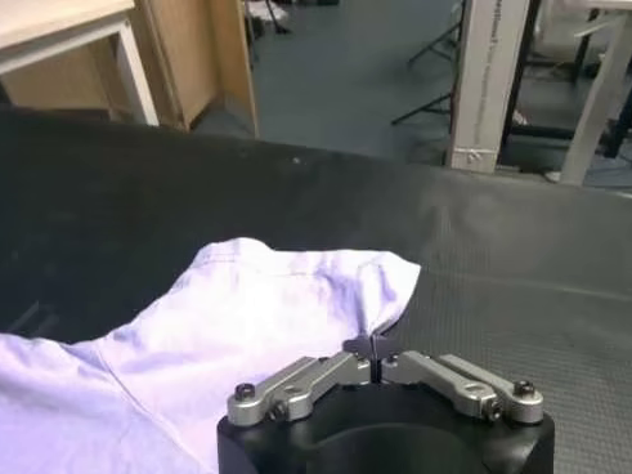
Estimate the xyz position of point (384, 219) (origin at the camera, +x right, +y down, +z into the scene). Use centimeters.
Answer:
(5.1, -1.3, 30.9)

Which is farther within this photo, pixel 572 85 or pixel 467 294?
pixel 572 85

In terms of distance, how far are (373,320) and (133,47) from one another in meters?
1.070

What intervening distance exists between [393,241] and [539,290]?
98 mm

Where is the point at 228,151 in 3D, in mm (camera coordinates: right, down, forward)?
(-79, -78, 398)

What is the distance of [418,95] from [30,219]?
8.121 ft

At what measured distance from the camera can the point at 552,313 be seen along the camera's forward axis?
23.4cm

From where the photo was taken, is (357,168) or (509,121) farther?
(509,121)

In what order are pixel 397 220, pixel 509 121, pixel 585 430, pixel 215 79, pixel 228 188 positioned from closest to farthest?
1. pixel 585 430
2. pixel 397 220
3. pixel 228 188
4. pixel 509 121
5. pixel 215 79

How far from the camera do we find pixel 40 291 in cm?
27.4

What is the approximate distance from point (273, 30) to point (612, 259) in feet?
12.871

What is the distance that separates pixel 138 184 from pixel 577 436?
347 millimetres

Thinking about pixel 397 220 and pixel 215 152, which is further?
pixel 215 152

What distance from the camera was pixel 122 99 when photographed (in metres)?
2.142

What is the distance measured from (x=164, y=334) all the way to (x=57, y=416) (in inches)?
2.58

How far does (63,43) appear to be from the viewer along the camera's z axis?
0.878 metres

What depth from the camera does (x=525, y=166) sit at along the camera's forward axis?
1.859m

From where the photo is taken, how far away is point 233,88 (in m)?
2.200

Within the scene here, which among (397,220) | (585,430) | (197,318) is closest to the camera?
(585,430)

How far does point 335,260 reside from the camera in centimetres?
26.6

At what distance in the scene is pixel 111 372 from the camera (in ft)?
0.772

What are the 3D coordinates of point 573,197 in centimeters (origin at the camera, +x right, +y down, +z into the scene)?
(20.2, -3.1, 31.6)

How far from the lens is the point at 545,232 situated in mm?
287
